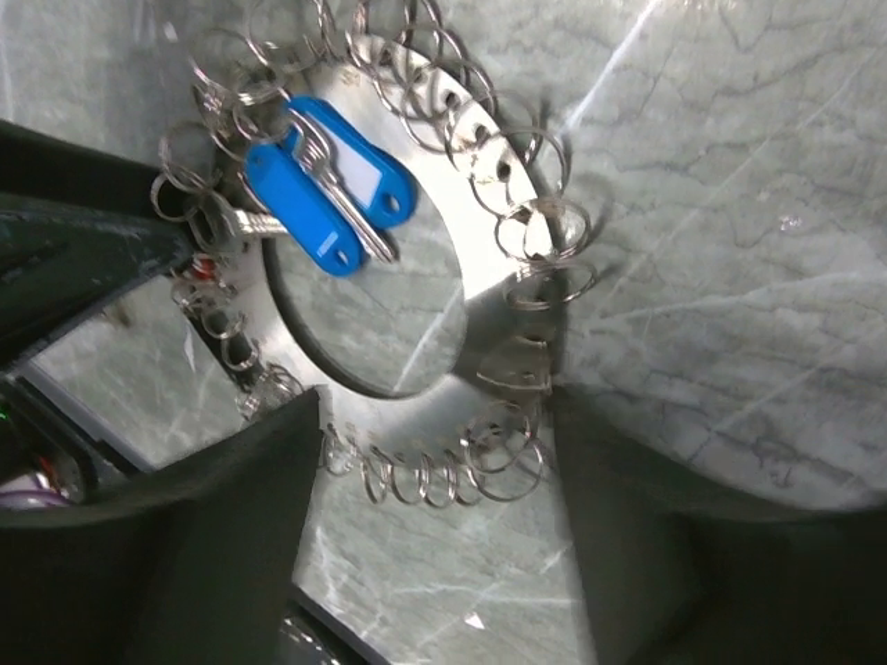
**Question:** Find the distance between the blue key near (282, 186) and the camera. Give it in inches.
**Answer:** Looks like 6.7 in.

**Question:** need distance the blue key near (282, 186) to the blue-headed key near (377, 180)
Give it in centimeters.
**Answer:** About 3.6 cm apart.

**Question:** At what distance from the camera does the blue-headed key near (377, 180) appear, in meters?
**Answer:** About 0.156 m.

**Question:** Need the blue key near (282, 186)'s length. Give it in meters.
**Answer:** 0.052 m.

